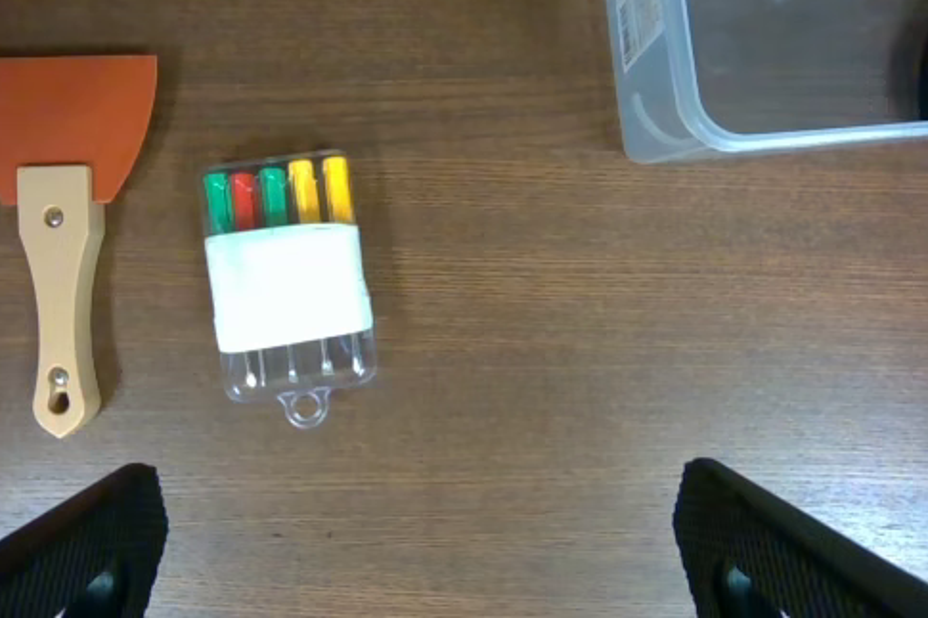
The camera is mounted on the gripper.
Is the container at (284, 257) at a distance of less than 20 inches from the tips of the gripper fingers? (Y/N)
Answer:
Y.
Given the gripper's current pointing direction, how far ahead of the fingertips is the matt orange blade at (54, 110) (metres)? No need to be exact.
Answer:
0.23 metres.
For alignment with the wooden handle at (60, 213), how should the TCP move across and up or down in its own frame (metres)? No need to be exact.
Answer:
Left 0.17 metres; down 0.03 metres.
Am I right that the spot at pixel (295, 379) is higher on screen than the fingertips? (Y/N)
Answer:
Y.
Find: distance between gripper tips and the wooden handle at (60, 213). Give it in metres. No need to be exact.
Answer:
0.27 metres.
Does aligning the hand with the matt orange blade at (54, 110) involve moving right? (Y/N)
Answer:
N.
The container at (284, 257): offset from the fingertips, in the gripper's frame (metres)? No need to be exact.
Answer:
Left 0.06 metres; down 0.04 metres; forward 0.18 metres.
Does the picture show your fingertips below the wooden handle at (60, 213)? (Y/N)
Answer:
Y.
